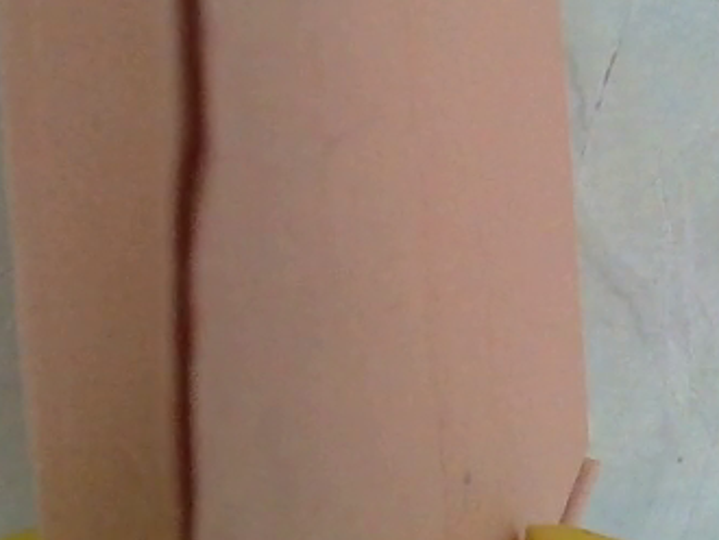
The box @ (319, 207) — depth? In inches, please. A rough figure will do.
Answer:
3 inches
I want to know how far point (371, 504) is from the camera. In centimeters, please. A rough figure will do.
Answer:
8 centimeters
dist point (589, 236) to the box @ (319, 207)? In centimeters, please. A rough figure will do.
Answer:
15 centimeters
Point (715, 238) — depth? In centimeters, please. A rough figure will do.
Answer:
24 centimeters
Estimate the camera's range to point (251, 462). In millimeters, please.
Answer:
76 millimeters
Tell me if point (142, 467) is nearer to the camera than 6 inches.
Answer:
yes
